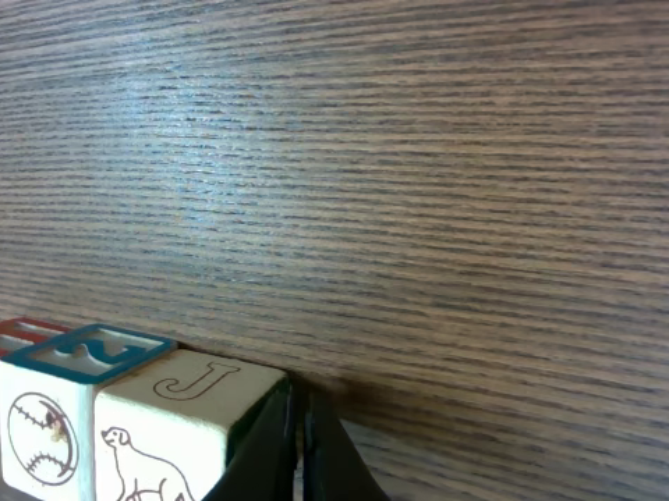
whether the J-printed end cube seen at (186, 409) is farther from the viewer than the spot at (317, 317)
(Y/N)
N

I'd like the distance from the camera to the spot at (303, 57). Tell me briefly.
97mm from the camera.

Estimate depth: the spot at (201, 405). Tell me briefly.
About 85mm from the camera.

depth of the spot at (342, 157)
Tell me briefly.
Estimated at 97mm.

Can you tell if the spot at (466, 359) is more than 200mm away from the camera? (Y/N)
N

Along the camera's viewing axis, how much farther is the spot at (120, 67) than the spot at (580, 363)? Tell me briefly.
Something like 22mm.

